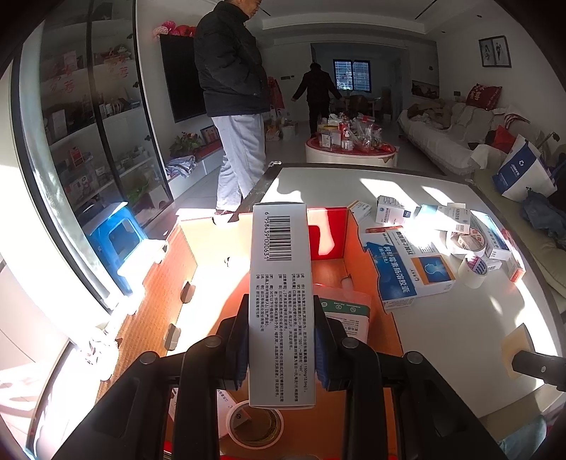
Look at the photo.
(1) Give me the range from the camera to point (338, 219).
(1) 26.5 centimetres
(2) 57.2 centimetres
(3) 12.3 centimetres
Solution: 1
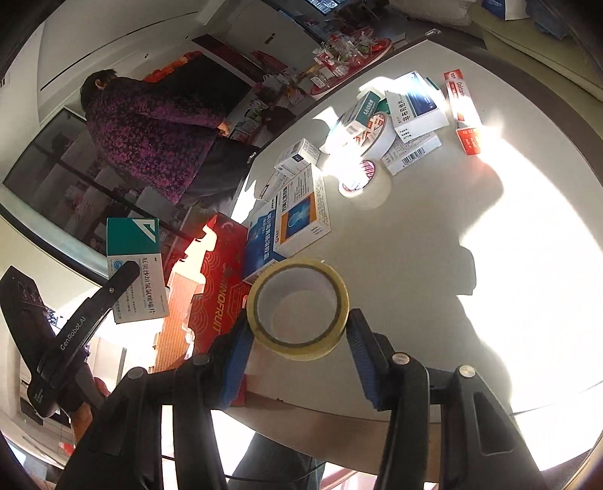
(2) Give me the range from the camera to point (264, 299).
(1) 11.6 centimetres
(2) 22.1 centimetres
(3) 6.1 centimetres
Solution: 1
